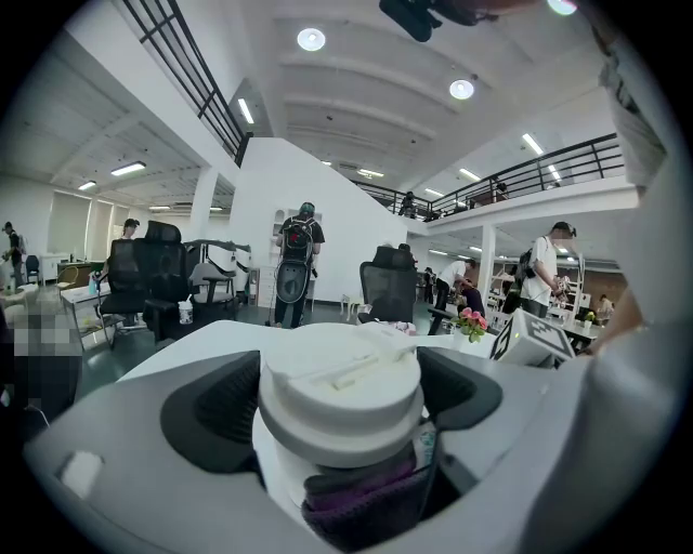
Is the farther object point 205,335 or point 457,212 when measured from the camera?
point 457,212

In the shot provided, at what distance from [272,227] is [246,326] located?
9.730ft

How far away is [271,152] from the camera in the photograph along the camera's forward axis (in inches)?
115.20

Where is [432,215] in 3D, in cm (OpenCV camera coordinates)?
(352.9, -226.4, 568.9)

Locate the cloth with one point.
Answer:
(363, 499)

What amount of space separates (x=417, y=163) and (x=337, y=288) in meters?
6.904

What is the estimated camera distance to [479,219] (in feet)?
11.113

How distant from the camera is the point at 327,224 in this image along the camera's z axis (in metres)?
3.244

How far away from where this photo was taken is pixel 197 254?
1735 mm

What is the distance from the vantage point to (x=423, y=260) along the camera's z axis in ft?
22.154

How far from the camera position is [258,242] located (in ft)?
9.768

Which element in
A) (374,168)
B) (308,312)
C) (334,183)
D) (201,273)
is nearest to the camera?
(201,273)

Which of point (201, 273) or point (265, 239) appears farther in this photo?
point (265, 239)

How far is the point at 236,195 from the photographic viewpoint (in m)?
2.917

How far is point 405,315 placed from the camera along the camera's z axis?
48.40 inches

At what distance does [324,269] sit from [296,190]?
5.693 ft

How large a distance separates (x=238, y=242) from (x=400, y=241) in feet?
11.742

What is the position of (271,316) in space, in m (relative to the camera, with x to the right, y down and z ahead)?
(-1.102, 0.668, 2.383)
